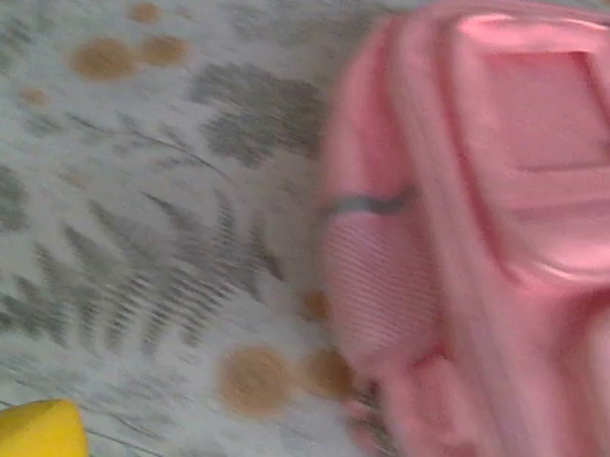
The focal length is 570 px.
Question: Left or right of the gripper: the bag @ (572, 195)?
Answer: Right, judging by the image.

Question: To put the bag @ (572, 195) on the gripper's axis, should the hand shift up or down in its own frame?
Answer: The gripper should go down.

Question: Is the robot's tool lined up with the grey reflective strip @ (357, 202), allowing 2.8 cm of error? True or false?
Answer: False

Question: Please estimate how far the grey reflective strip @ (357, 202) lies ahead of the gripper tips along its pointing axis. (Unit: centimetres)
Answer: Close to 19 cm.

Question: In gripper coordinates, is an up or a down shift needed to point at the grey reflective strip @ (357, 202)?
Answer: It's down.

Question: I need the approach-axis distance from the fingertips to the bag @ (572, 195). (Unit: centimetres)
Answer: Approximately 18 cm.

